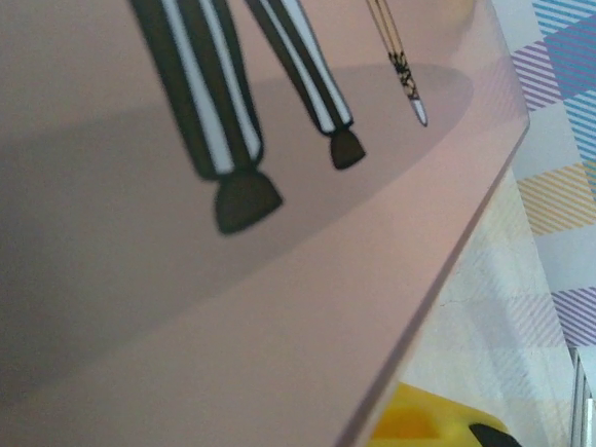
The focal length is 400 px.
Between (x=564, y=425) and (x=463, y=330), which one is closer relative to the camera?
(x=463, y=330)

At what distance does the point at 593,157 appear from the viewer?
529mm

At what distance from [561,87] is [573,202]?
0.157m

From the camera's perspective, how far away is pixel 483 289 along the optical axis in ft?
1.058

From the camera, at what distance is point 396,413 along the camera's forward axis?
0.070 metres

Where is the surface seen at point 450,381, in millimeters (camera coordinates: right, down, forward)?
(91, 94, 235)

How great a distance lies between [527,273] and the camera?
45.8 centimetres

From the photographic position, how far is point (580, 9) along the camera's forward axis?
1.668ft

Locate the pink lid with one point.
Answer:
(236, 290)

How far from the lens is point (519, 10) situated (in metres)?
0.545

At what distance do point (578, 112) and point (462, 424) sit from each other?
0.610 m

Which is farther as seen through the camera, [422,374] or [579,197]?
[579,197]

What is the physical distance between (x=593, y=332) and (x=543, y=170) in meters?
0.246

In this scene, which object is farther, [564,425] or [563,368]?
[563,368]

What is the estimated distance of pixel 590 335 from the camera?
1.874 ft

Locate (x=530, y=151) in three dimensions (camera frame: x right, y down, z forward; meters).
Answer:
(0.333, -0.103, 0.570)

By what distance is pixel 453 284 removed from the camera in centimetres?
27.6

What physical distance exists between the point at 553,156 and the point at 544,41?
155 mm
